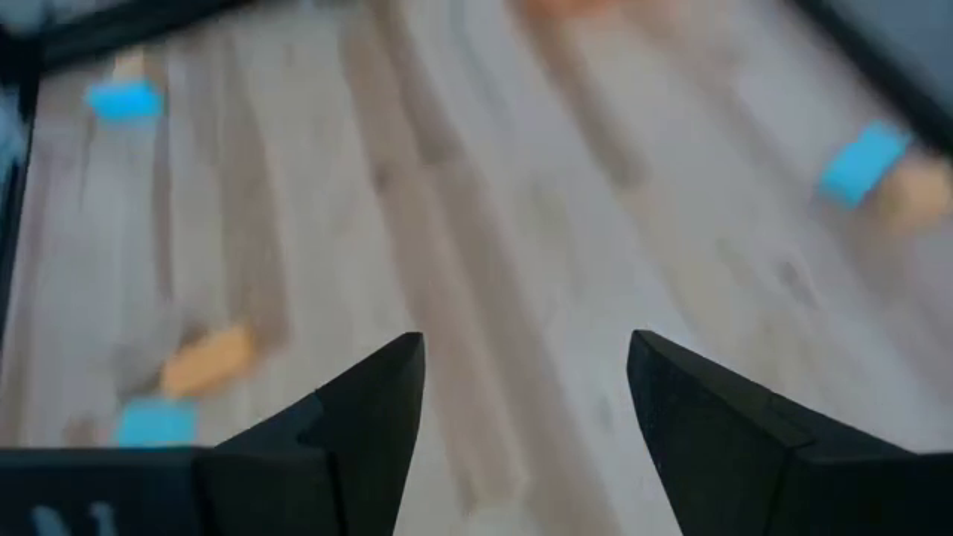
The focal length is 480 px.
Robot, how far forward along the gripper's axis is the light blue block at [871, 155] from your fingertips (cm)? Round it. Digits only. 25
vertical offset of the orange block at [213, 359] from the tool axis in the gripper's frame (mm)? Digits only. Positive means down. 121
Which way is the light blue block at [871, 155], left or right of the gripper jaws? right
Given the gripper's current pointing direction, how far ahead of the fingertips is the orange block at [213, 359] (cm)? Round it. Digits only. 20
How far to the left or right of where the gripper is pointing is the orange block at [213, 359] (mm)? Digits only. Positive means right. -200
